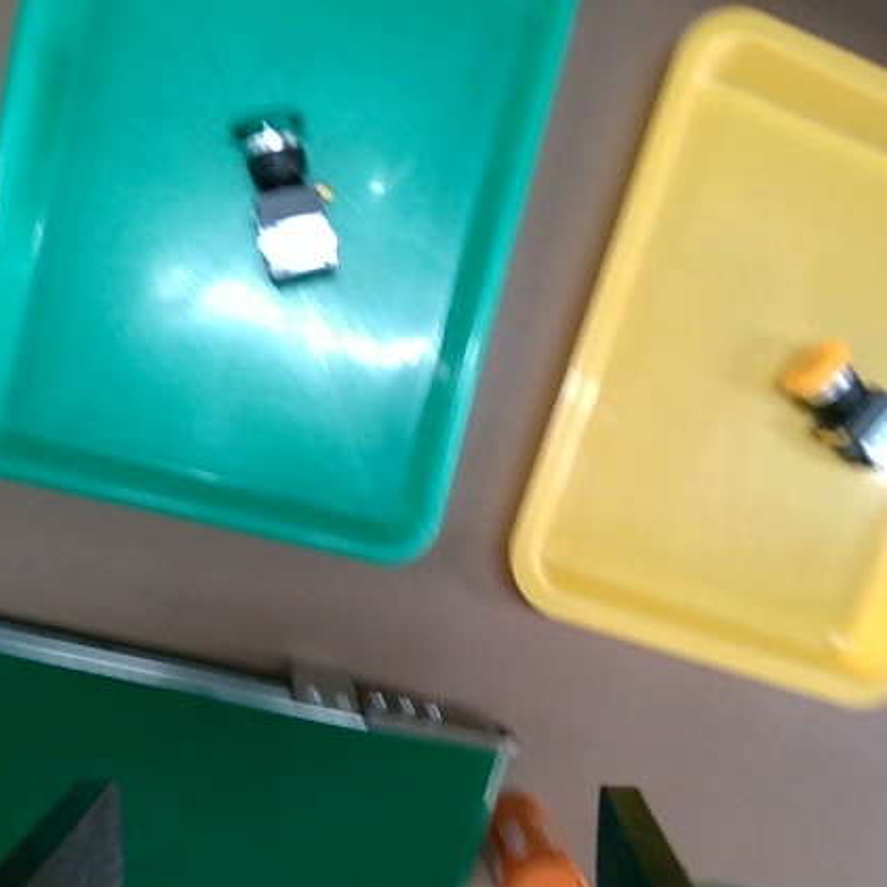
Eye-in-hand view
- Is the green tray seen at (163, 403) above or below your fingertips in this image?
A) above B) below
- A
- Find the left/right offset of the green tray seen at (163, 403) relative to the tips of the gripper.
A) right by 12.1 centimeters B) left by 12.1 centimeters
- B
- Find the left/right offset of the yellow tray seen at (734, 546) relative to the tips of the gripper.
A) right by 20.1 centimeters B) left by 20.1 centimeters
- A
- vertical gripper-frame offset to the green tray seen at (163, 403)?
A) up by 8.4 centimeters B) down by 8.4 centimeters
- A
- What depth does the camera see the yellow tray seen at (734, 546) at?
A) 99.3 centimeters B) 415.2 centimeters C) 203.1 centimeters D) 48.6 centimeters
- D
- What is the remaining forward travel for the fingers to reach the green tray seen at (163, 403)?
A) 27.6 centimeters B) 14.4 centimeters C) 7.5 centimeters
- A
